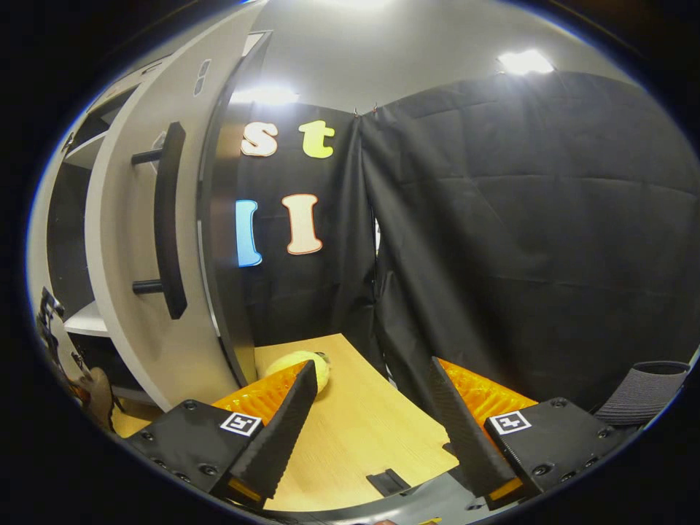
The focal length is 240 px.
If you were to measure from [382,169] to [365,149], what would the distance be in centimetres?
21.9

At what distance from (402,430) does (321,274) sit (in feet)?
2.781

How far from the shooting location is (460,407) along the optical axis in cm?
7.6

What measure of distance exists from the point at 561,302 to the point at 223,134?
0.874m

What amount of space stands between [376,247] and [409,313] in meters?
0.395

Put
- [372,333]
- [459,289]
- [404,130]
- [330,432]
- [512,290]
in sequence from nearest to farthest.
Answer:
1. [330,432]
2. [512,290]
3. [459,289]
4. [404,130]
5. [372,333]

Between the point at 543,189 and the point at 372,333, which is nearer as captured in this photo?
the point at 543,189

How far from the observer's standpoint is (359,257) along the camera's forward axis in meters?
1.116

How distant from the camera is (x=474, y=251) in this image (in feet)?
2.153

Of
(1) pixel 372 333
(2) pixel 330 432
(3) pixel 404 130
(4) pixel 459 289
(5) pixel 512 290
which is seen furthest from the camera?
(1) pixel 372 333

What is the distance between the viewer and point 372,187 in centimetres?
106.1

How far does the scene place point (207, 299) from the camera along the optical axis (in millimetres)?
310

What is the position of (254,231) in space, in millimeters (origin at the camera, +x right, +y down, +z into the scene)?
(-380, -140, 864)

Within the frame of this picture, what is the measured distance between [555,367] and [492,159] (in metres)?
0.766

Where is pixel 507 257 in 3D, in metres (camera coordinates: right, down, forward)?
(0.459, -0.019, 0.567)

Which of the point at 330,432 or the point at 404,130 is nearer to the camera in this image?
the point at 330,432

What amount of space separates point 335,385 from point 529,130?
1.072 m

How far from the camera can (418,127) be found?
80.9 centimetres

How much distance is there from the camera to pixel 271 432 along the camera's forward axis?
64 millimetres

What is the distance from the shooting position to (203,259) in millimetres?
296

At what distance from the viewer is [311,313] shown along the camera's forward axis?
1083 mm

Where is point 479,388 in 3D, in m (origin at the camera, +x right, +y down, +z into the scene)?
(0.064, 0.073, 0.089)
